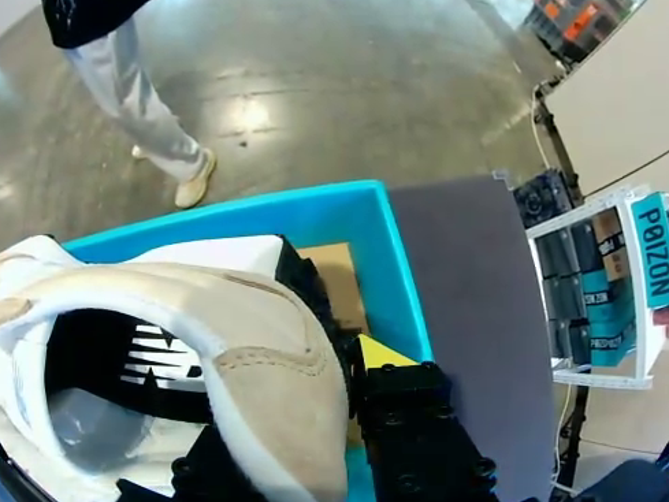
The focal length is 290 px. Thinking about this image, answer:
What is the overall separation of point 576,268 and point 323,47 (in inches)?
71.98

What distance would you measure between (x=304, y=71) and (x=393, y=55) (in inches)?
24.81

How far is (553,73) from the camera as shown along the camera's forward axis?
6.496 ft

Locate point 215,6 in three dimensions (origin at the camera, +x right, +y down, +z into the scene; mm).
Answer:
(-905, -1810, 1428)

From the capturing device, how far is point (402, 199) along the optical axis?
399 mm

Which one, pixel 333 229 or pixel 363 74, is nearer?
pixel 333 229

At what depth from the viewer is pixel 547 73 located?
6.368ft

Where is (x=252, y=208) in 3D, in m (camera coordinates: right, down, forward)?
(-0.064, -0.033, 0.217)

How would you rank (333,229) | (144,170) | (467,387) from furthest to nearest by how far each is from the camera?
(144,170) > (467,387) > (333,229)

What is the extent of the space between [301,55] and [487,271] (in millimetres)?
1611

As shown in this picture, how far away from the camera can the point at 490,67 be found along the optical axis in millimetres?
1701

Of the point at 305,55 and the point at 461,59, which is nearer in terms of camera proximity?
the point at 305,55

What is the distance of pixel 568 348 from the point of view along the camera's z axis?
99.1 centimetres

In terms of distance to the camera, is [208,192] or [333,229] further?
[208,192]

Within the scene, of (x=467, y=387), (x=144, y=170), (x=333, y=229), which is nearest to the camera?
(x=333, y=229)

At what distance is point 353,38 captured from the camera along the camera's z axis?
4.936ft

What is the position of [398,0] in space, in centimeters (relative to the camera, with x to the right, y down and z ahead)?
(56.0, -214.2, 173.6)

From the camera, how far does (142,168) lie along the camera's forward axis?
110.2 centimetres

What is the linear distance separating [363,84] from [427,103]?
0.395 meters

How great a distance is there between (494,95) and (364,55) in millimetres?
986

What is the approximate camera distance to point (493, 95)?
1609 millimetres

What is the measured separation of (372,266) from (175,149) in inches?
38.16

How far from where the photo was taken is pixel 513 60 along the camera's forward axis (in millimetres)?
1825
